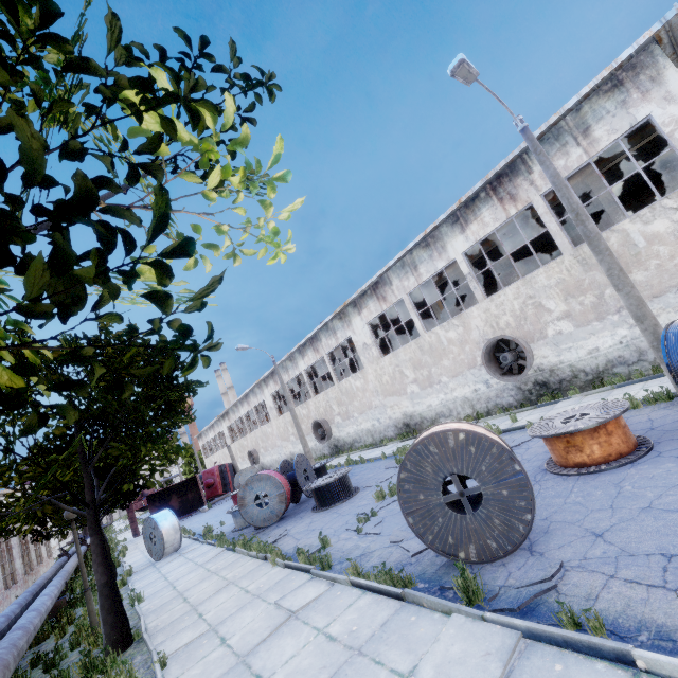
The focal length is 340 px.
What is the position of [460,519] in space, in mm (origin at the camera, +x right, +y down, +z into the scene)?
(1941, 2891, 5426)

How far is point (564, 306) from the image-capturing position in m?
13.9

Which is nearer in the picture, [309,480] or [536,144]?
[536,144]

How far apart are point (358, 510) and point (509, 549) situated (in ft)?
21.2

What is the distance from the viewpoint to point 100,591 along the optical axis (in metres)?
7.87

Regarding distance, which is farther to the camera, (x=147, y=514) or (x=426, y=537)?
(x=147, y=514)

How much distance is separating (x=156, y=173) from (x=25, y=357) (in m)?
9.81

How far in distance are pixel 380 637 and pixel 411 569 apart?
1564mm

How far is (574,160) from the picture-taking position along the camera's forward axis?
12.8 m

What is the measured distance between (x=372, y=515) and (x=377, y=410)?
14.4m

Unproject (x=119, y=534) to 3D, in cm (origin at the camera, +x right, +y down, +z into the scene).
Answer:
(-2894, 2573, 4462)

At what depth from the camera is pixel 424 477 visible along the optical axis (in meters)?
5.66

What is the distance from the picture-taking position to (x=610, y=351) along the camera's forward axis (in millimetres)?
13016

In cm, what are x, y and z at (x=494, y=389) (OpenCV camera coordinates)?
(775, 251, 1694)

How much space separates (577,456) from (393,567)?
4.41m

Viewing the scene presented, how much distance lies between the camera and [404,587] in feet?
17.9

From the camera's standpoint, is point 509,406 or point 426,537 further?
point 509,406

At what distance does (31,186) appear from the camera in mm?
1268

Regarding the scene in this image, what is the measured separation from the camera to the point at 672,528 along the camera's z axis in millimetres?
4371

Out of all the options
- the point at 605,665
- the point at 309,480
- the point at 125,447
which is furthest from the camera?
the point at 309,480

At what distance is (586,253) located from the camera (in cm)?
1305

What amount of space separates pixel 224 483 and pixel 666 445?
1444 inches

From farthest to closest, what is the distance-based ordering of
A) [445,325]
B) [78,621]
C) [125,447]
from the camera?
[445,325] → [78,621] → [125,447]
